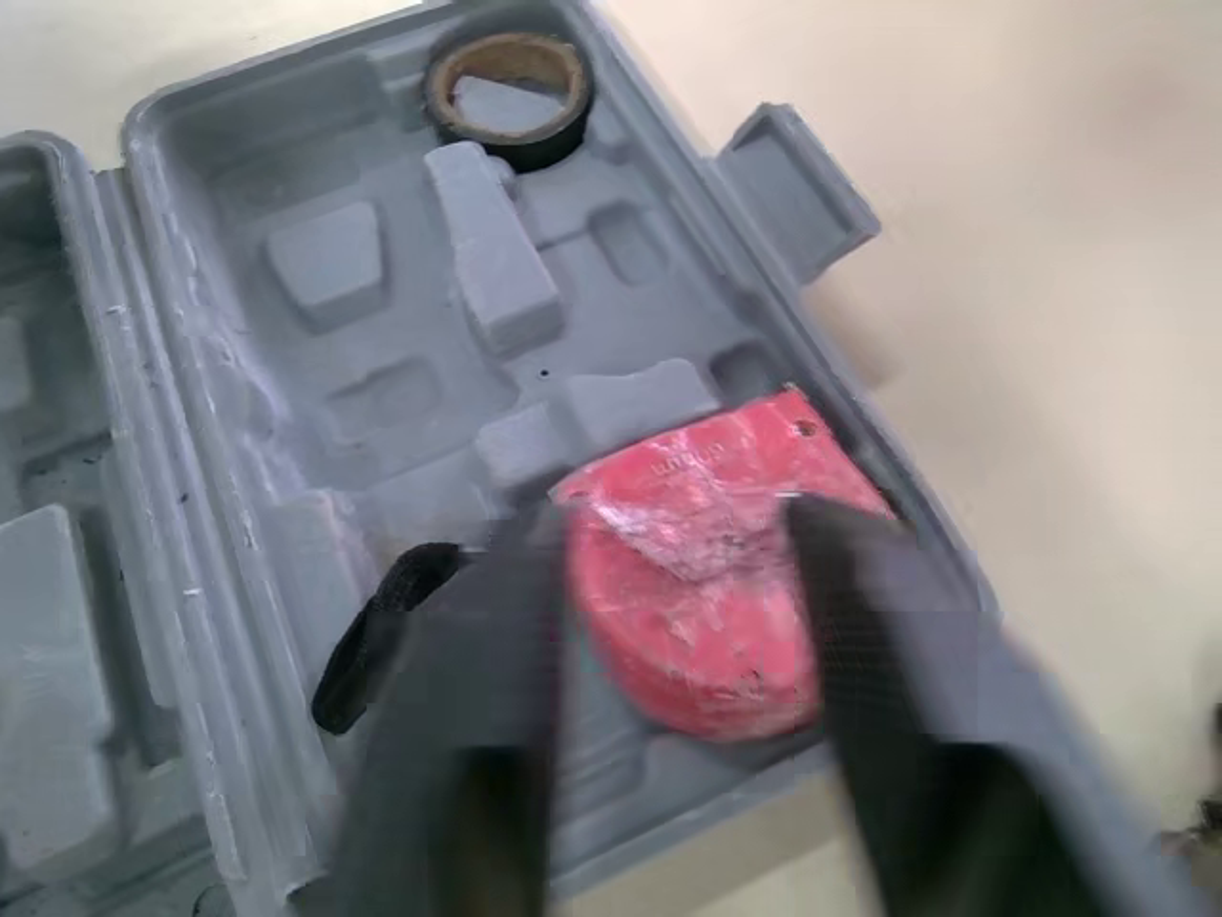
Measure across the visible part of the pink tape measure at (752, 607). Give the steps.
Actual size ≈ 5.7 cm
Opposite edges: (685, 425), (796, 724)
Apparent size = sqrt((796 - 685)^2 + (724 - 425)^2) = 319 px
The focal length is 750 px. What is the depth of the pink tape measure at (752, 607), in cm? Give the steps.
Depth = focal length * actual size / apparent size = 750 * 5.7 / 319 = 13.4 cm
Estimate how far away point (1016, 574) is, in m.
0.147
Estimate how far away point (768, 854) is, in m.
0.127
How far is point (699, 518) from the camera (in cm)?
13.3
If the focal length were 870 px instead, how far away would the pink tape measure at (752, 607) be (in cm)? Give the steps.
Depth = focal length * actual size / apparent size = 870 * 5.7 / 319 = 15.5 cm
